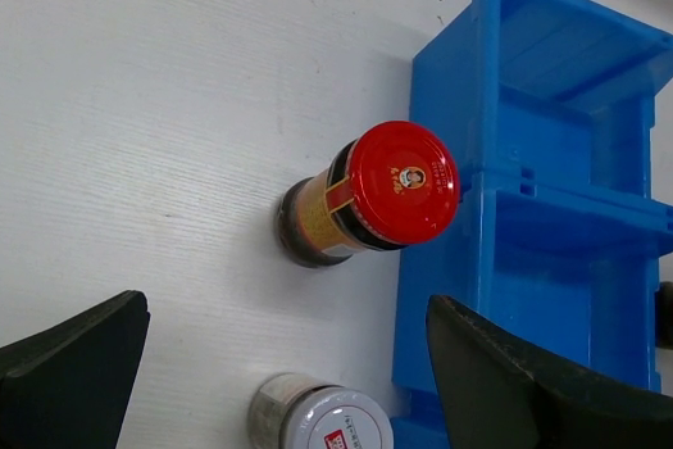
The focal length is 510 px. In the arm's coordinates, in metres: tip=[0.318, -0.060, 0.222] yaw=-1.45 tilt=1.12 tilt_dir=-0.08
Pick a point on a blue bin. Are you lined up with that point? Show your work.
Blue bin: pixel (537, 86)
Going straight down, the gripper lands at: (179, 328)
Offset right in the picture ~ 0.312 m
Offset up in the picture ~ 0.224 m
Picture right, in the arm's axes = (cos(yaw), sin(yaw)) = (cos(-1.45), sin(-1.45)) = (0.121, -0.993)
Picture up, in the arm's axes = (-sin(yaw), cos(yaw)) = (0.993, 0.121)
Move = offset right * picture right + offset up * picture up = 0.312 * (0.121, -0.993) + 0.224 * (0.993, 0.121) = (0.260, -0.283) m
New position = tip + move = (0.318, -0.060) + (0.260, -0.283) = (0.578, -0.343) m
Distance to move = sqrt(0.260**2 + (-0.283)**2) = 0.384 m
Lined up (within 0.02 m)? 0.384 >= 0.02, so no
